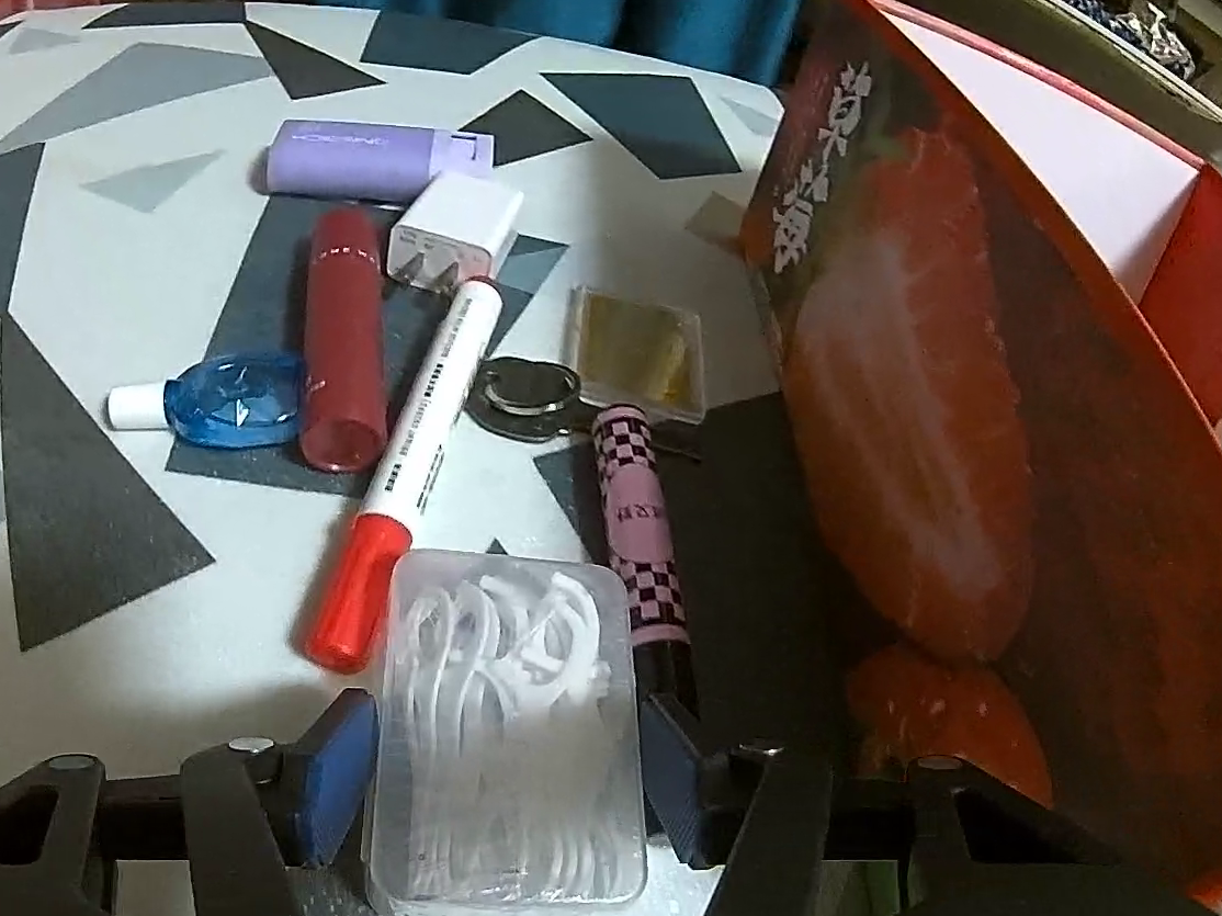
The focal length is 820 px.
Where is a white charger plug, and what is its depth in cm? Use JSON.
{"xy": [455, 236], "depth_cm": 25.3}
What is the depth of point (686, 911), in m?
0.153
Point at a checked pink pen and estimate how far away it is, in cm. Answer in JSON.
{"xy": [638, 532], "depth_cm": 20.2}
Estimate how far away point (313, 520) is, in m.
0.205
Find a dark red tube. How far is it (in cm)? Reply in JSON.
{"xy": [340, 340], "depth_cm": 22.0}
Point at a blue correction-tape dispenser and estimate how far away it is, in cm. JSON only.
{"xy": [228, 400], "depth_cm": 20.8}
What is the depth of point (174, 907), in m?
0.139
